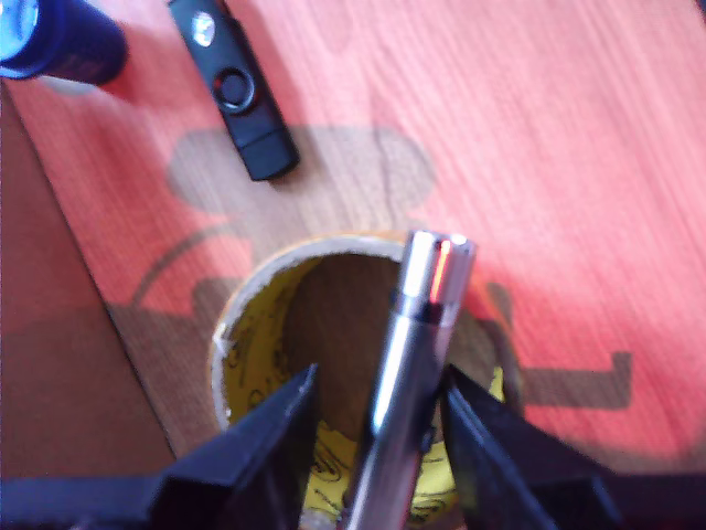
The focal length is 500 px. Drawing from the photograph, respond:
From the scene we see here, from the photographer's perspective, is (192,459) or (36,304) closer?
(192,459)

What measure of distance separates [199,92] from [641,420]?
0.623 ft

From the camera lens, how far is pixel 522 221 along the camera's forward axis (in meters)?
0.17

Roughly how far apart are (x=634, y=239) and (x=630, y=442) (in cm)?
6.8

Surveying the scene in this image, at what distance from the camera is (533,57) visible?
15.8 cm

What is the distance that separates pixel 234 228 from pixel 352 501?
10.8 centimetres

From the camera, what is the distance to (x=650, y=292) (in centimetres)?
16.0

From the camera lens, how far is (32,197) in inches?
7.37

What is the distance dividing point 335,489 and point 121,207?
0.431 feet

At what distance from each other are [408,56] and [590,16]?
2.22 inches

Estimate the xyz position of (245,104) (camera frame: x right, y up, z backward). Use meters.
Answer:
(-0.040, 0.057, -0.167)

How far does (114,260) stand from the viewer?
197mm

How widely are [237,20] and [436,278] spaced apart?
0.417ft

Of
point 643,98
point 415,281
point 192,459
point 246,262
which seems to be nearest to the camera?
point 192,459

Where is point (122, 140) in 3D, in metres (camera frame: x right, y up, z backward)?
(-0.092, 0.051, -0.190)

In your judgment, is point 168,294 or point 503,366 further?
point 168,294

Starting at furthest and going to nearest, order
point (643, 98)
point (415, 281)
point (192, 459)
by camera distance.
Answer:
1. point (643, 98)
2. point (415, 281)
3. point (192, 459)

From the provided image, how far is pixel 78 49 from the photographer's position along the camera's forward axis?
160mm

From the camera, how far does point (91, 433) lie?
0.17 metres

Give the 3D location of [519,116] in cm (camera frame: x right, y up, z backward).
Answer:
(4.9, 5.1, -16.1)

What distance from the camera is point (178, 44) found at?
0.592 feet

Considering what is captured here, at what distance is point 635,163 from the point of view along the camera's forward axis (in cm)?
15.6

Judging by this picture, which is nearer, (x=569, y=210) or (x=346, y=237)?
(x=346, y=237)
